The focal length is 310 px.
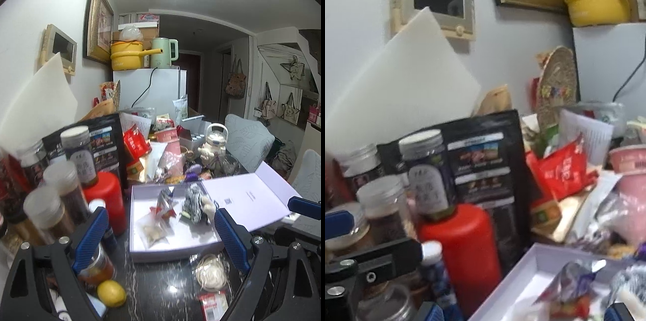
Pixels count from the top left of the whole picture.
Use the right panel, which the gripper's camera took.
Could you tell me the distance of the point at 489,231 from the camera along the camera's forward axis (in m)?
0.430

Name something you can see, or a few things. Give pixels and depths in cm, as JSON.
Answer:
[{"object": "silver foil snack bag", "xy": [574, 279], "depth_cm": 36.7}, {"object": "checked plush toy", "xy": [633, 289], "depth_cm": 31.2}]

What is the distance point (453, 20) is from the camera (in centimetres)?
66.1

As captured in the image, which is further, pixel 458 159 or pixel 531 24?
pixel 531 24

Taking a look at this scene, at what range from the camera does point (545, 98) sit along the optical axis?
0.725m

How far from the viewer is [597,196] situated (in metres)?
0.501

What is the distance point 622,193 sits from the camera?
486 mm

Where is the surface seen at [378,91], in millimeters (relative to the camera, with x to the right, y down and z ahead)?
(-190, -128, 531)

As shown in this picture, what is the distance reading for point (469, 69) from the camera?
75.2cm

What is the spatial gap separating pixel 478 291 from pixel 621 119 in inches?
17.69

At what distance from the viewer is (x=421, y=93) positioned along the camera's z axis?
1.988 feet

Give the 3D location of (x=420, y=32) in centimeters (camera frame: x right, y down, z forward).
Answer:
(-13.2, -25.9, 58.5)

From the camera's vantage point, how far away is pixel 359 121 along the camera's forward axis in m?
0.503

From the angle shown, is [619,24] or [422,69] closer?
[422,69]

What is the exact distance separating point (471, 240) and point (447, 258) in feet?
0.132

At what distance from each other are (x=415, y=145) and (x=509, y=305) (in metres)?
0.270

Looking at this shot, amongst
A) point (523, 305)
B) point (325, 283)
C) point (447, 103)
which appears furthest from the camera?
point (447, 103)

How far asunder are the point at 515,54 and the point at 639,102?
446 millimetres
